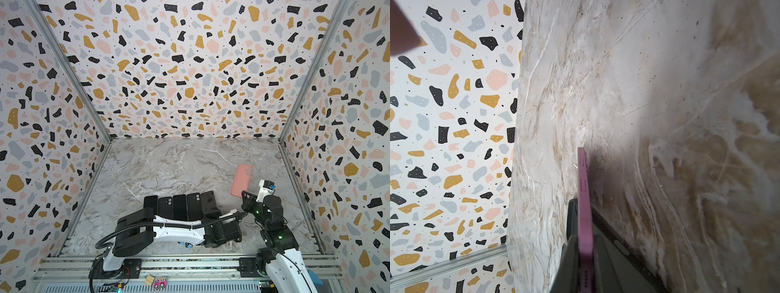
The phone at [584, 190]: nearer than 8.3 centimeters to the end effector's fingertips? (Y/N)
Y
